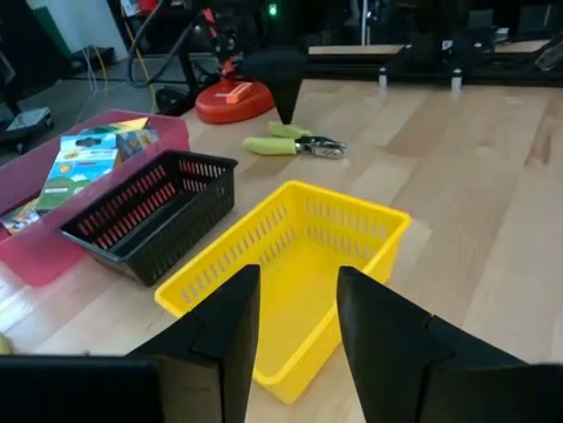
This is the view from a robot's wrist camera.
Which one's nearer, point 108,69 or point 502,266?

point 502,266

Which is farther from the spot the photo was taken from, point 13,247 or point 343,180?

point 343,180

Between point 490,113 and point 495,220, which is at greater depth?

point 490,113

Point 463,220 — depth, in inches? Number only.

13.6

how far is point 463,220 from point 343,180 in real life
Answer in inches. Number only.

5.2

How far is point 108,69 located from point 502,266, in inches? Number only.

209.3

